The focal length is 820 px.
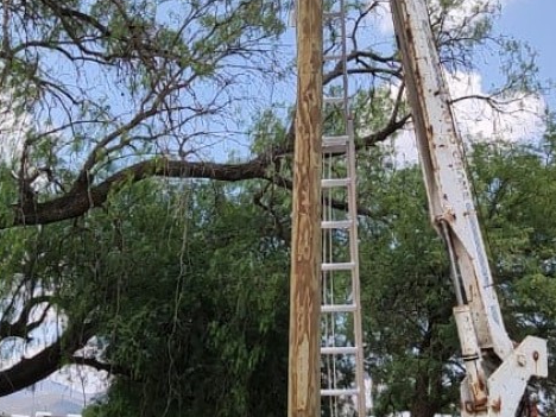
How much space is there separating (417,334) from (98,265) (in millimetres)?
5720

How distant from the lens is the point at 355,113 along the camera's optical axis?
539 inches

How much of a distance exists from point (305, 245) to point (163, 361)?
412 inches

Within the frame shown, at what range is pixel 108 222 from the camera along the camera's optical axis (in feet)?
44.6

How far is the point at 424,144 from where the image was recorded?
777 cm

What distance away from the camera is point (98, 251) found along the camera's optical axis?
13.8m

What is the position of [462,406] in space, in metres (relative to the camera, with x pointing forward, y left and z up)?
(6.86, -1.55, -1.66)

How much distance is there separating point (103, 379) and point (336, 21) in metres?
9.90

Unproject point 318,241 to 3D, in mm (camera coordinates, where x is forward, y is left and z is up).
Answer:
(5028, -251, -203)

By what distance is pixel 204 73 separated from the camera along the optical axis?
1087cm

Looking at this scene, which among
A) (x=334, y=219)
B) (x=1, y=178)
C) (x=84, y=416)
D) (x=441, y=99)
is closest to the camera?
(x=441, y=99)

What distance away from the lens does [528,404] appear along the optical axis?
22.7 feet

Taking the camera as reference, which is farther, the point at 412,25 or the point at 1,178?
the point at 1,178

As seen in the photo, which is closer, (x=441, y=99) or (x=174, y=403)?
(x=441, y=99)

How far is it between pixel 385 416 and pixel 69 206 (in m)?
8.73

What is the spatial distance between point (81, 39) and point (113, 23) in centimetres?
64

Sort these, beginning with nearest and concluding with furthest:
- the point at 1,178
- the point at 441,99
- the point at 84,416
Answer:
the point at 441,99 → the point at 1,178 → the point at 84,416

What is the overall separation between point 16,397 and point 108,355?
5.24 metres

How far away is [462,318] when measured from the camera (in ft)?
23.3

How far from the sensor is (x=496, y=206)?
1368 centimetres

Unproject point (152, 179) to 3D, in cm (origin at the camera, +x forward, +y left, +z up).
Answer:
(1243, 189, 43)

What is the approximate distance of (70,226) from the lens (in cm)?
1350
